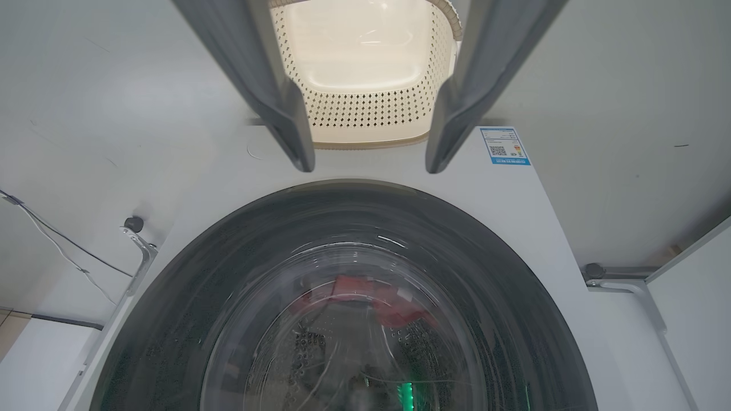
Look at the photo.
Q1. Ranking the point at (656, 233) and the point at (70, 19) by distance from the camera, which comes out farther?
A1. That's the point at (656, 233).

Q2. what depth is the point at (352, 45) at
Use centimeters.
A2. It's about 47.3 cm away.

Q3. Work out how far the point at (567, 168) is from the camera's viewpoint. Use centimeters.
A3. The camera is 65.6 cm from the point at (567, 168).

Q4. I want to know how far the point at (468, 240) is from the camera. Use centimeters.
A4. I'd estimate 34.9 cm.

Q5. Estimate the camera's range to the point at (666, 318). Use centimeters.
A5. Close to 84.6 cm.

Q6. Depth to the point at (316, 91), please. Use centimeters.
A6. The camera is 52.8 cm from the point at (316, 91).

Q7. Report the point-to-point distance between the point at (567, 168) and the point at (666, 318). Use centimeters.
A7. Straight line: 71.4 cm.

